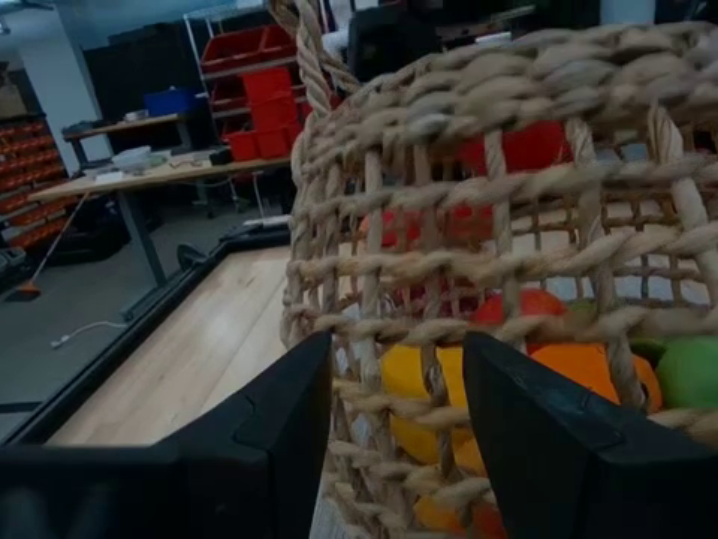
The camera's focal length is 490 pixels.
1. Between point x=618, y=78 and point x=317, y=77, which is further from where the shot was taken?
Point x=317, y=77 lies farther out.
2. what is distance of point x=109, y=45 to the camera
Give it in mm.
Around 4630 millimetres.
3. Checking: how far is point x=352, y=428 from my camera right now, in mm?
It's about 165 millimetres away.
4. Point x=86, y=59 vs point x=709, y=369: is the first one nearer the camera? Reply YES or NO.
NO
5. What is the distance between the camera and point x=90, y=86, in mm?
Approximately 4755 millimetres.
